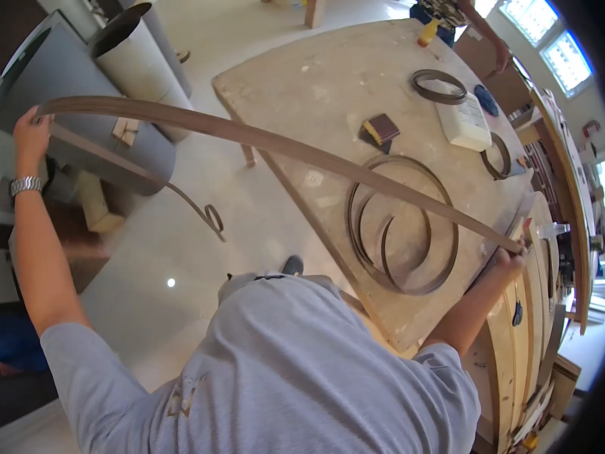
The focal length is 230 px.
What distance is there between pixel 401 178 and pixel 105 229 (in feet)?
5.305

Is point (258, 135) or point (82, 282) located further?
point (82, 282)

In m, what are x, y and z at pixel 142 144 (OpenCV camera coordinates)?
(-0.776, -0.417, 0.898)

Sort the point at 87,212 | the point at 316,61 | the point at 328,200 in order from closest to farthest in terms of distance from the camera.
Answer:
the point at 328,200 < the point at 316,61 < the point at 87,212

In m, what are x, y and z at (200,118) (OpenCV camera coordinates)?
(-0.103, -0.114, 0.207)

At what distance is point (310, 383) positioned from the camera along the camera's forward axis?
19.8cm

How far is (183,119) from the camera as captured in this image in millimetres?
196

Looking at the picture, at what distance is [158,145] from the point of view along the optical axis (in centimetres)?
104.4

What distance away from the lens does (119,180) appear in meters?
1.053

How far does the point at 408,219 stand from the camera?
61.4cm

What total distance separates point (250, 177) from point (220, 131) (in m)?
1.192

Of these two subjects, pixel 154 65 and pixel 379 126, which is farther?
pixel 154 65

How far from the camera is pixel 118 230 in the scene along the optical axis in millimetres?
1132

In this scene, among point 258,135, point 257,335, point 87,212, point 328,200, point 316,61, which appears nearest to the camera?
point 258,135

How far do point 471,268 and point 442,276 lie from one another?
0.447 feet

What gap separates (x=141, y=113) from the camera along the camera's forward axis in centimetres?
17.4

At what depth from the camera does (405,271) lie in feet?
1.977

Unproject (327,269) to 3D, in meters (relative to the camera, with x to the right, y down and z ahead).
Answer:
(0.156, 0.259, 1.402)

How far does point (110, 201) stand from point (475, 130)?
188.6cm

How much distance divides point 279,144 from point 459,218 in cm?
31.5

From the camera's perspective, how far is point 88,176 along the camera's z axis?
3.094ft

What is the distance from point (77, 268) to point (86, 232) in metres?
0.310
